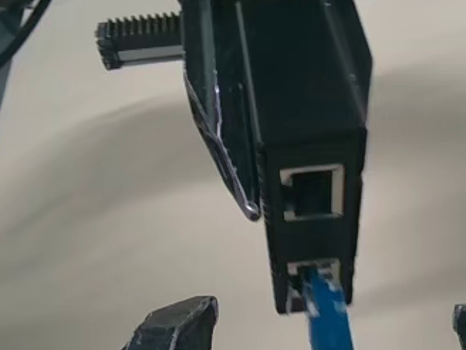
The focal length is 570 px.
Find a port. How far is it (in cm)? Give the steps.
Position in the image: (311, 188)
Edges: (283, 195), (342, 190)
Size in pixels = √((342 − 283)² + (195 − 190)²) = 59 px
True size ≈ 1.2 cm
Distance from the camera = focal length × true size ÷ size in pixels = 570 × 1.2 ÷ 59 = 11.6 cm
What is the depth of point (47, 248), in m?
0.309
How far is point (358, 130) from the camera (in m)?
0.101
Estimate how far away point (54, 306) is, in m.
0.284
